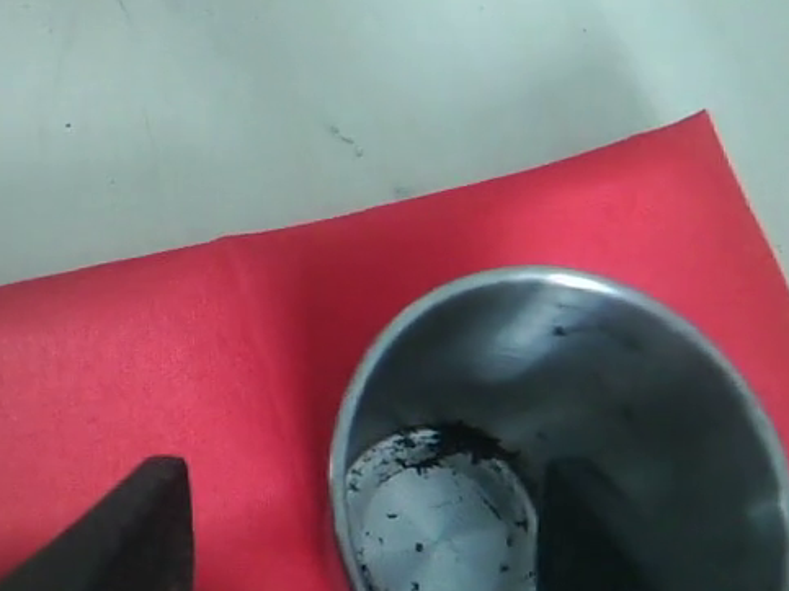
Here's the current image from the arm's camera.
Q1. Would lining up on the cloth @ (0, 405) mean heading right? (Y/N)
A1. N

